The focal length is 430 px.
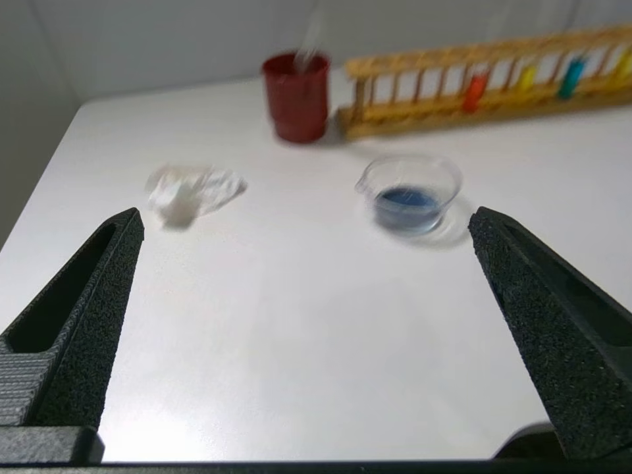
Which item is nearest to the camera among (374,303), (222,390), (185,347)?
(222,390)

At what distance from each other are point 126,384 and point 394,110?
0.429 m

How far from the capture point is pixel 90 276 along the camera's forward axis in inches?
3.46

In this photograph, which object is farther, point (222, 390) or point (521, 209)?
point (521, 209)

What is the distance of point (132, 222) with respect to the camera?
110 millimetres

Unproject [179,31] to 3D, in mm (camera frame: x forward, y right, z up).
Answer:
(620, -207, 311)

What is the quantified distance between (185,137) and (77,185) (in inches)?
6.00

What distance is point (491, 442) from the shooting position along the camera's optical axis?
273mm

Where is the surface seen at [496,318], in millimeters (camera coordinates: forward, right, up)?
(338, 136, -62)

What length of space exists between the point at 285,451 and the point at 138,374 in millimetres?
127

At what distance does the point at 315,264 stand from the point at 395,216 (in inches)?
3.39

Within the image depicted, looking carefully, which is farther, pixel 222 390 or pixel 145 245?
pixel 145 245

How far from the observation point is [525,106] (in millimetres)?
542

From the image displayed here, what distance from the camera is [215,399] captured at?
0.974ft

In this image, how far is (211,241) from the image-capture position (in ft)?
1.355

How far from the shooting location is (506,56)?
1.593ft

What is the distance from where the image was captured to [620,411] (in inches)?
2.87

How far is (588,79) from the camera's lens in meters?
0.568

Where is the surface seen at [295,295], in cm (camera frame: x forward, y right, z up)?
(36.1, -1.8, -4.9)

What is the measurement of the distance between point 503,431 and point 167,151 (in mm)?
469

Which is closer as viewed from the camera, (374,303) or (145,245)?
(374,303)

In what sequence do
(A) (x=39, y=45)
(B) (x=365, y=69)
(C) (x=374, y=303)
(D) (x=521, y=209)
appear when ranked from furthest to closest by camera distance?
(A) (x=39, y=45), (B) (x=365, y=69), (D) (x=521, y=209), (C) (x=374, y=303)

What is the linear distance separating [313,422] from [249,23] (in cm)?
56.9
